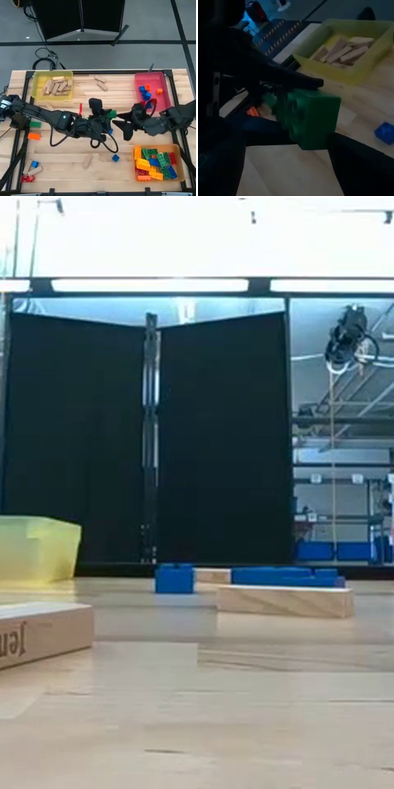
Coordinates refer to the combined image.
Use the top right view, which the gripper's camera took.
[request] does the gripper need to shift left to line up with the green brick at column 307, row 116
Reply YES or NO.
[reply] NO.
